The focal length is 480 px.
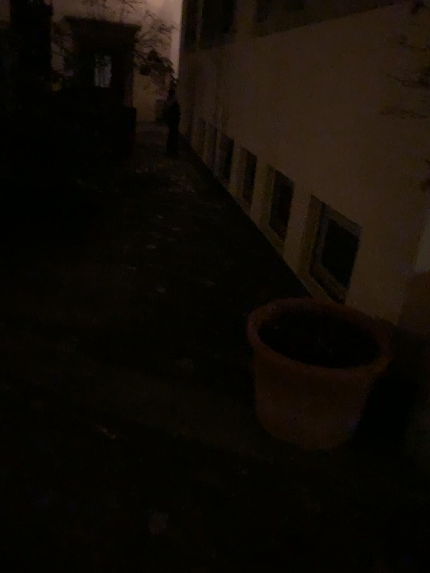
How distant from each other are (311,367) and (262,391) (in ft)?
0.96

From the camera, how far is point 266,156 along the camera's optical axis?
407 centimetres

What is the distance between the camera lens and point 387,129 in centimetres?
223

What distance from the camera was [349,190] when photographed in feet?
8.63

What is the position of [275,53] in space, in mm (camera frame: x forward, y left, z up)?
(4117, -531, 1964)

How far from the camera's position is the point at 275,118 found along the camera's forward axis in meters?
3.94

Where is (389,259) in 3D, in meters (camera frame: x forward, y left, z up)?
(2.16, -0.80, 0.09)

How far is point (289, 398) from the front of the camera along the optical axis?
181 centimetres

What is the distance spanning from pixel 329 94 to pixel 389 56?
71 cm

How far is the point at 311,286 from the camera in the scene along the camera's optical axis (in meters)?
3.28

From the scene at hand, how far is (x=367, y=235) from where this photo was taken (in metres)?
2.40

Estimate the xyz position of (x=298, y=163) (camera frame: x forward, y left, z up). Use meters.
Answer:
(3.37, -0.59, 0.83)

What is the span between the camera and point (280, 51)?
4.02 metres

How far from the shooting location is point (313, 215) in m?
3.35
